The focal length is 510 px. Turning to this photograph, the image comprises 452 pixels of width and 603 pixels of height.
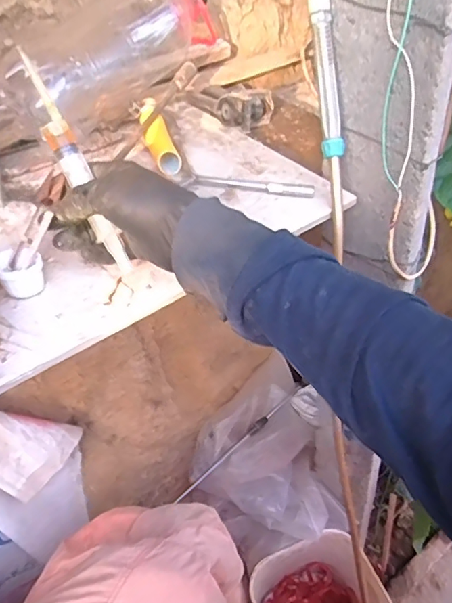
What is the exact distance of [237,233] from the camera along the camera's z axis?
38.9 cm

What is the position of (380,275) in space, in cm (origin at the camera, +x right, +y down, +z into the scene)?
(19.4, -3.1, 62.7)

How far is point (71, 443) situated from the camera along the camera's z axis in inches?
30.86

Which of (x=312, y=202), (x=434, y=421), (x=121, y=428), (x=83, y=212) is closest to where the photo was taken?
(x=434, y=421)

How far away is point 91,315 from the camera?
44.7cm

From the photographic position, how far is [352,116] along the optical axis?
56.7 centimetres

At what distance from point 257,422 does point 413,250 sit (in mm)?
506

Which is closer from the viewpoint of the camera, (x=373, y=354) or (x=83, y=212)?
(x=373, y=354)

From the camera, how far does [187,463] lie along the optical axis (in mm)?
994

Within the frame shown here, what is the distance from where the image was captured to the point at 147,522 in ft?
2.281

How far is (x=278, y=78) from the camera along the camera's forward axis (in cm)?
93.0

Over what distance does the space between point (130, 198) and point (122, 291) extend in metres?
0.100

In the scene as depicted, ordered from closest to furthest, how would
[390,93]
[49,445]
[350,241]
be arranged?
1. [390,93]
2. [350,241]
3. [49,445]

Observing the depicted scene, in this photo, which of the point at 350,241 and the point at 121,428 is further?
the point at 121,428

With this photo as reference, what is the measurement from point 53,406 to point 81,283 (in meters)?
0.396

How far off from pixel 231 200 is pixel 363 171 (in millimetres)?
153

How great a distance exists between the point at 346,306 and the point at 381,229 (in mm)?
285

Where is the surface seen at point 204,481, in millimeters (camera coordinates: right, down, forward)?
(-42, 353, 957)

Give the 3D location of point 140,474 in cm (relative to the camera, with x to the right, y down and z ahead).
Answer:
(-15.7, 32.0, 91.5)

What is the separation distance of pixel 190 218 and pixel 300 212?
20.3cm

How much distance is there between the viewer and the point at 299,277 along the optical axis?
36.3cm

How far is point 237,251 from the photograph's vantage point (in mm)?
386

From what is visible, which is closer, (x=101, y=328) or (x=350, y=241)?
(x=101, y=328)
